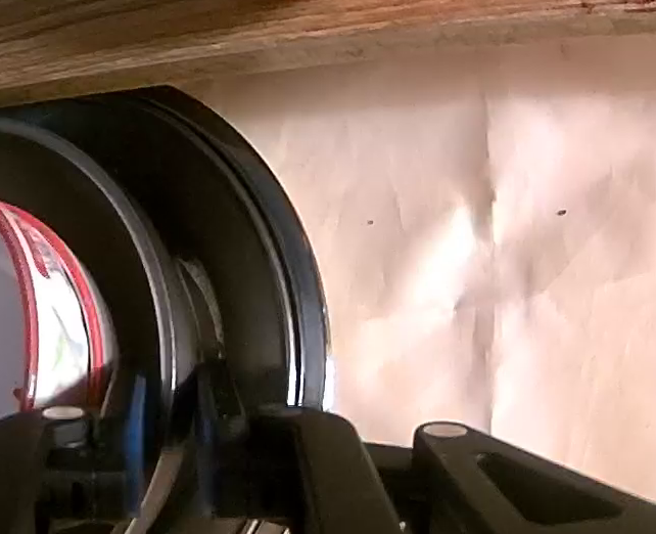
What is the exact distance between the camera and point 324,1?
0.444 feet

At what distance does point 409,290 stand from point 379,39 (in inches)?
2.65

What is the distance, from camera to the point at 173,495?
139 mm

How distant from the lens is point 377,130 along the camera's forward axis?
0.19 m

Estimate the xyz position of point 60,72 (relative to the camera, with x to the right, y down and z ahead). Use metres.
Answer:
(-0.056, -0.041, 0.151)

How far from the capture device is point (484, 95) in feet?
0.60

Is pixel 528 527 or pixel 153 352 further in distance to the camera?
pixel 153 352

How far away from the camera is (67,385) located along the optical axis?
0.12 metres

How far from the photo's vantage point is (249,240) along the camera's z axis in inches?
6.39

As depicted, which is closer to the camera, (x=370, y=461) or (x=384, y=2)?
(x=370, y=461)

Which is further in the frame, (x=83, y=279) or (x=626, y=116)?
(x=626, y=116)

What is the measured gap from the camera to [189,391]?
0.450ft

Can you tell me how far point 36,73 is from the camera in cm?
15.3

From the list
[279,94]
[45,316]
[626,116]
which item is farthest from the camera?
[279,94]

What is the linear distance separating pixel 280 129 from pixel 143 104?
0.04m

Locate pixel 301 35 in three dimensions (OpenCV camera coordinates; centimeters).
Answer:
(-0.4, -4.3, 13.7)

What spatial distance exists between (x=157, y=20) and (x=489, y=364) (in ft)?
0.35

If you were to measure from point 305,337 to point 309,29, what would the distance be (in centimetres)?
6.1

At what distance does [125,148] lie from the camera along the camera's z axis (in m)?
0.17

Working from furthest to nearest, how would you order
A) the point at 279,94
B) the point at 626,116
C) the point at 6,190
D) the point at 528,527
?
1. the point at 279,94
2. the point at 626,116
3. the point at 6,190
4. the point at 528,527

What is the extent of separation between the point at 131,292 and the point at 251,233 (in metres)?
0.04

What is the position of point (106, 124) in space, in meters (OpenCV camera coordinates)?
(-0.052, -0.034, 0.173)

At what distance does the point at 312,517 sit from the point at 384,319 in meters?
0.11
